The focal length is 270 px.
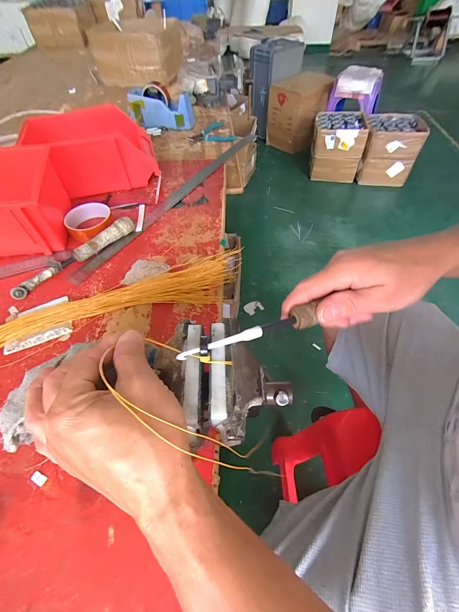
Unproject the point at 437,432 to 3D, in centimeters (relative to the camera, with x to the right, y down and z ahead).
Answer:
(26.1, 15.9, 34.1)

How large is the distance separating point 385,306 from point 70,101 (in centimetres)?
153.3

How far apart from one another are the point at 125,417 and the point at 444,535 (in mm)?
359

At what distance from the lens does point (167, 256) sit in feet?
1.57

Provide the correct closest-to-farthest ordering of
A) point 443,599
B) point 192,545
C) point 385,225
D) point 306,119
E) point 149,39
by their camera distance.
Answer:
point 192,545 → point 443,599 → point 149,39 → point 385,225 → point 306,119

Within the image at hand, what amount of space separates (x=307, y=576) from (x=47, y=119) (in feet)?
2.92

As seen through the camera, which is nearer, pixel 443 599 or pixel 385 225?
pixel 443 599

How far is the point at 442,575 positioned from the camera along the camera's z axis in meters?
0.27

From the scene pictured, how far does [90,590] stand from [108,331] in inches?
10.46

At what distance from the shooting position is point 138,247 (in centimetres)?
49.5

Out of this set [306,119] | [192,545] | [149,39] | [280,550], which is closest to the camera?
[192,545]

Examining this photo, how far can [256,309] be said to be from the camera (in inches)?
53.47

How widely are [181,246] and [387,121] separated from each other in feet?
6.93

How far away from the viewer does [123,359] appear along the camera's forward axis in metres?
0.20

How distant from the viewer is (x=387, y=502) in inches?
13.10

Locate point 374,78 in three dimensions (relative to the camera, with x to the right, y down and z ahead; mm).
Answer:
(1034, -1622, 1937)

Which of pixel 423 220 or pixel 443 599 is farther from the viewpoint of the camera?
pixel 423 220

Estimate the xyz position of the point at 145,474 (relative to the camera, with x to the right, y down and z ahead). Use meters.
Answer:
(-0.046, 0.092, 0.148)

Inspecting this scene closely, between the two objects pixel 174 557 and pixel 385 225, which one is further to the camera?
pixel 385 225

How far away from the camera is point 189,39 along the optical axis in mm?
1694

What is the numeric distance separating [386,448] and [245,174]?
2044mm

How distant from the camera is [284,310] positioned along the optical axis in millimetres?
260

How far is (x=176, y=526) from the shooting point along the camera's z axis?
139mm
